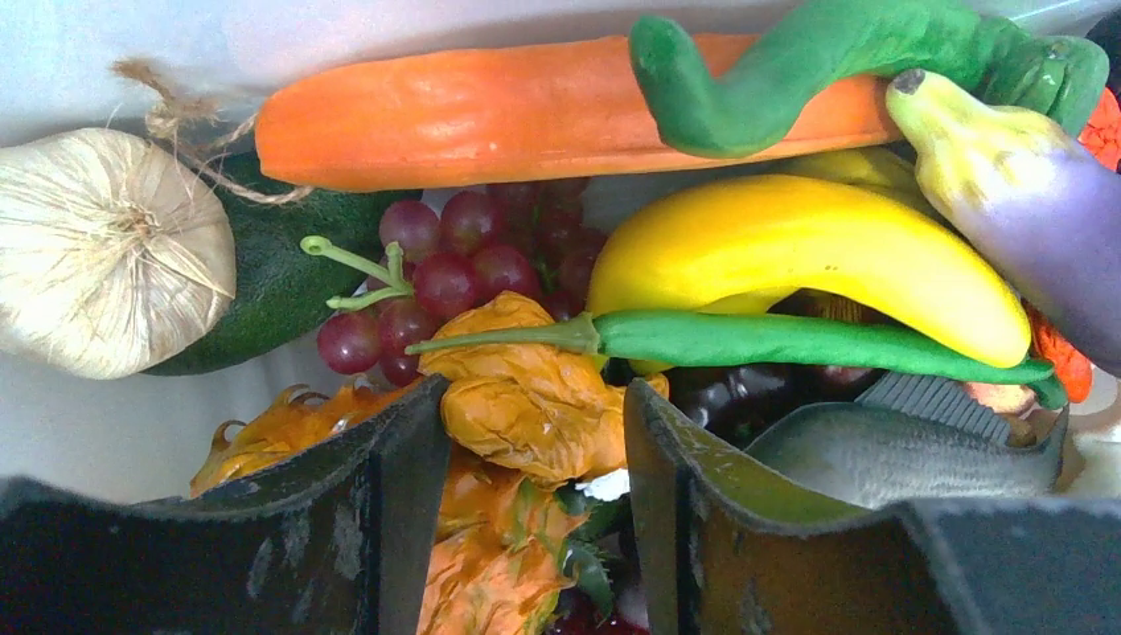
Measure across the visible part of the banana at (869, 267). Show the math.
True span ≈ 12.3 cm
Endpoints: (612, 234), (1008, 286)
Span in the image = √((1008 - 612)² + (286 - 234)²) = 399 px
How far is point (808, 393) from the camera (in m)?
0.21
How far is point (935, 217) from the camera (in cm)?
16.9
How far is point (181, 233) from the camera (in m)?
0.12
